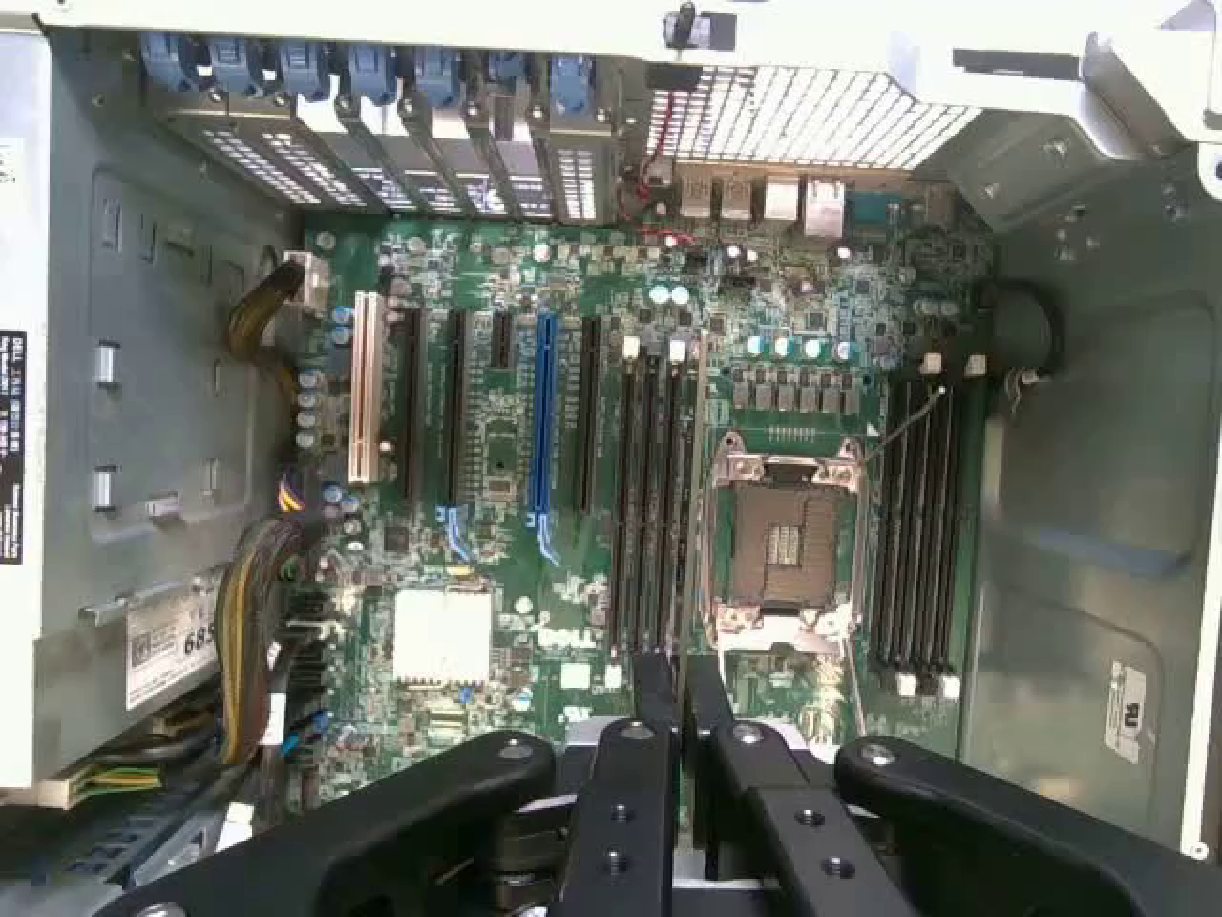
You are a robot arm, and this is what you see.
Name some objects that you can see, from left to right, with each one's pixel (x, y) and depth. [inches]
- black cable bundle: [264, 553]; 10.7 in
- white PCI slot: [367, 344]; 13.1 in
- black RAM slot: [413, 325]; 13.3 in
- black RAM slot: [457, 321]; 13.4 in
- black RAM slot: [503, 321]; 13.5 in
- green motherboard: [535, 461]; 13.4 in
- blue PCIe slot: [547, 360]; 13.4 in
- black RAM slot: [590, 341]; 13.4 in
- black RAM slot: [627, 415]; 13.7 in
- black RAM slot: [642, 631]; 13.8 in
- black RAM slot: [671, 486]; 13.7 in
- black RAM slot: [686, 457]; 13.8 in
- CPU socket: [785, 539]; 13.9 in
- black RAM slot: [881, 627]; 14.0 in
- black RAM slot: [902, 451]; 13.8 in
- black RAM slot: [919, 434]; 13.7 in
- black RAM slot: [940, 421]; 13.7 in
- black RAM slot: [957, 404]; 13.7 in

